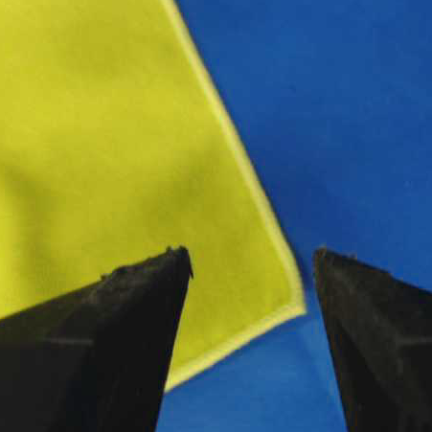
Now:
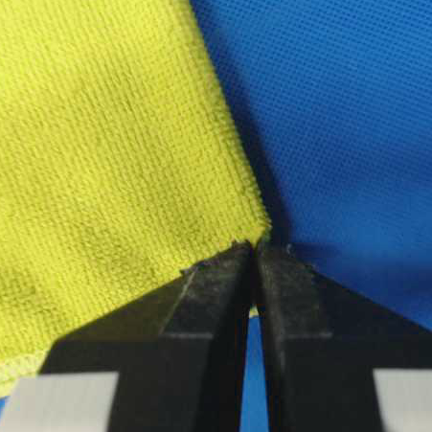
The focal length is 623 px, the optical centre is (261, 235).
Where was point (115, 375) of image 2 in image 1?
on the gripper
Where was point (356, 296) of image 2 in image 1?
on the gripper
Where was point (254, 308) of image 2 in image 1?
on the gripper
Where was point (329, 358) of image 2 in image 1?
on the gripper
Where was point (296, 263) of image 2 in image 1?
on the gripper
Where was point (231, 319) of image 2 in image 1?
on the gripper
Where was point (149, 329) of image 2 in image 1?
on the gripper
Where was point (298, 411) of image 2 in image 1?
on the gripper
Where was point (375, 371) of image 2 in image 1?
on the gripper
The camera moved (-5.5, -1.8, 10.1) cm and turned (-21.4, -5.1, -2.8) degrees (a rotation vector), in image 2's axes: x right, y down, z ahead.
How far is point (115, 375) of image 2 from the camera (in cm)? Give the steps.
In image 1: it moves with the camera, so can't triangulate
Depth by eye ≈ 7.8 cm
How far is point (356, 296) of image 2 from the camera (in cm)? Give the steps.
In image 1: it moves with the camera, so can't triangulate
Depth by eye ≈ 11.0 cm
